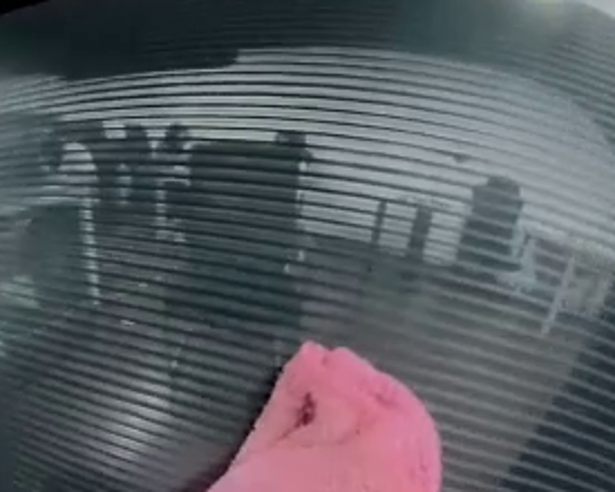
From the camera's viewpoint, the farther of pixel (526, 316) and pixel (256, 490) is pixel (526, 316).
The direct distance between the pink cloth near (356, 477) and pixel (526, 316) works out to 6.6 cm.
Along the camera's viewing axis, the pink cloth near (356, 477) is 8.0 cm out.
